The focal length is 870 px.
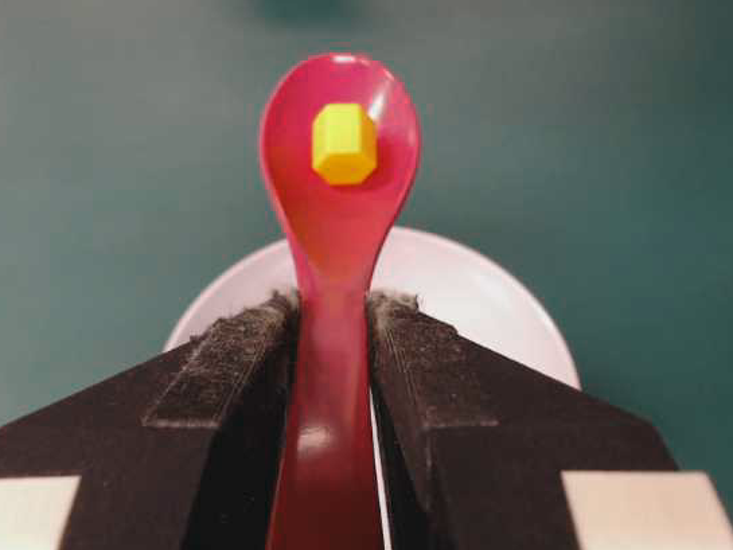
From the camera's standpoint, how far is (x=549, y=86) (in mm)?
509

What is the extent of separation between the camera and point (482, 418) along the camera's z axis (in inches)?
3.57

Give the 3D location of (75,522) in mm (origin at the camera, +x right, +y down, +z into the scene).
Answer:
(-26, 22, 76)

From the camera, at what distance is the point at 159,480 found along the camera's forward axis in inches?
3.13

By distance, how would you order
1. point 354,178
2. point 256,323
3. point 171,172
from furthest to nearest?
point 171,172 > point 354,178 > point 256,323

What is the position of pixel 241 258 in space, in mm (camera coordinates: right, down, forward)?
(-62, -8, 432)

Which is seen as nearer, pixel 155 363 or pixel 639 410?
pixel 155 363

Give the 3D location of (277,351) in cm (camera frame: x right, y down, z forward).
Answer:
(-1.4, 1.2, 13.3)

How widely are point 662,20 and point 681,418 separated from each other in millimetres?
279

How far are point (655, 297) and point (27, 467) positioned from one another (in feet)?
1.247

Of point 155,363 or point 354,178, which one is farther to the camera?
point 354,178

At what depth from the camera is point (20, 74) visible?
51.6cm

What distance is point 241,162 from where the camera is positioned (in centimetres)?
47.2

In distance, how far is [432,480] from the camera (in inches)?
3.57

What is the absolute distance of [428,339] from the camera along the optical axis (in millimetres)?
124

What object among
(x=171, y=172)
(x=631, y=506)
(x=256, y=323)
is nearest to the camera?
(x=631, y=506)

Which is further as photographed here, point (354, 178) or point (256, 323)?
point (354, 178)

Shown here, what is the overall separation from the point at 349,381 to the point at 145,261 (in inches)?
12.17

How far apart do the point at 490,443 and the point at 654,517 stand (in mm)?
16

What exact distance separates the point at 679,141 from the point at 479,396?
0.425 meters

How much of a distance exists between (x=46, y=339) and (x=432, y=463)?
35.0cm

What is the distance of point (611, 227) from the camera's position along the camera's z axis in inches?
17.54

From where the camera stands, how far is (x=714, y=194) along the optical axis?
0.459 metres
